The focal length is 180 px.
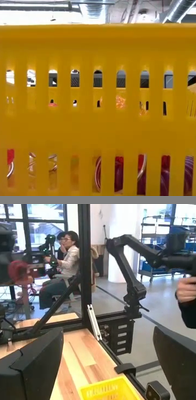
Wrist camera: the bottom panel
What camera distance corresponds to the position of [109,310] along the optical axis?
2964 mm

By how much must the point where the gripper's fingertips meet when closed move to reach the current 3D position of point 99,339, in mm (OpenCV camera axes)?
(-3, 122, 563)

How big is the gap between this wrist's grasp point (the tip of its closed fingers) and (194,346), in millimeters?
47

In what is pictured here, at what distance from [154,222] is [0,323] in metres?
4.832

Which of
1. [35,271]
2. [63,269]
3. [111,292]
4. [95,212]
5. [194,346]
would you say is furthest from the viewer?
[95,212]

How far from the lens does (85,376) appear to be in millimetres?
491

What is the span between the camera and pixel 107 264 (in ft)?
15.621

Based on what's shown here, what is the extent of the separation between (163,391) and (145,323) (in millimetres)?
2433

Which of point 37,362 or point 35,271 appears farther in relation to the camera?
point 35,271

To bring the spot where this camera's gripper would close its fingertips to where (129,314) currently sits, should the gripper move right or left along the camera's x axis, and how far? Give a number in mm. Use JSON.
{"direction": "right", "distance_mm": 142}

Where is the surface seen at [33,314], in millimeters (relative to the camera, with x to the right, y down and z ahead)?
(-980, 186, 2651)

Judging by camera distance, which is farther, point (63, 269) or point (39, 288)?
point (39, 288)

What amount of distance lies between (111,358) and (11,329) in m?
0.417

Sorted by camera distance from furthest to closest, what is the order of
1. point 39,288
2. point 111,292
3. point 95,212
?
point 95,212, point 111,292, point 39,288

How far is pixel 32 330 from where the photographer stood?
685 mm

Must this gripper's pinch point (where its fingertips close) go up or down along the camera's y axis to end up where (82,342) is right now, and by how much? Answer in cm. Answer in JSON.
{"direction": "down", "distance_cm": 13.1}

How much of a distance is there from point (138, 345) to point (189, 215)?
4250 millimetres

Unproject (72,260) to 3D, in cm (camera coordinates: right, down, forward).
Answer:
(-33.3, -53.4, 226.3)

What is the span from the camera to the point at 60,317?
856 mm

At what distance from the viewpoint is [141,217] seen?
14.399 ft

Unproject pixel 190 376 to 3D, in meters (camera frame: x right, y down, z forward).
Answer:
(0.039, 0.031, 0.073)

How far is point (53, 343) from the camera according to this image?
8.3 cm

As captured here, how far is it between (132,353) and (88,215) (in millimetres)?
1693

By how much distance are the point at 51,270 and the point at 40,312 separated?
0.729m

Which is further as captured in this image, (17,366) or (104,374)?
(104,374)

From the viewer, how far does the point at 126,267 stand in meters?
0.799

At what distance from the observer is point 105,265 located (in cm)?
476.4
